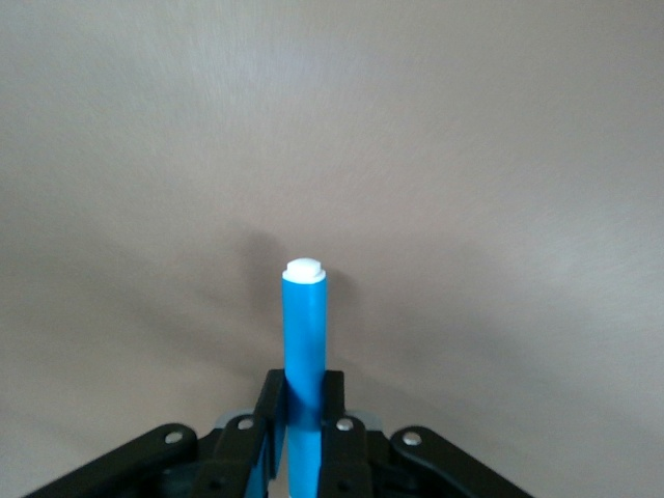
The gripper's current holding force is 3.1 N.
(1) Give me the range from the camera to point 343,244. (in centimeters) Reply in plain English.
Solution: I'd say 17.1 centimetres.
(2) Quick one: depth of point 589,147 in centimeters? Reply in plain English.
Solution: Depth: 16.3 centimetres.
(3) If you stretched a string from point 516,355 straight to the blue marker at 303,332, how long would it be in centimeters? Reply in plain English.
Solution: Straight line: 10.4 centimetres.
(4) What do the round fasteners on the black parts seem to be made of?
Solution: Metal
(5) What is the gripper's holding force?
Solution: 3.1 N
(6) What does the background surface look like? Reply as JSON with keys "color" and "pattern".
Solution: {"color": "grayish beige", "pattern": "plain"}
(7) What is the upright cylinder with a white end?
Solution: A blue marker
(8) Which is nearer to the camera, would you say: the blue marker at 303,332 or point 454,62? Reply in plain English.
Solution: The blue marker at 303,332.
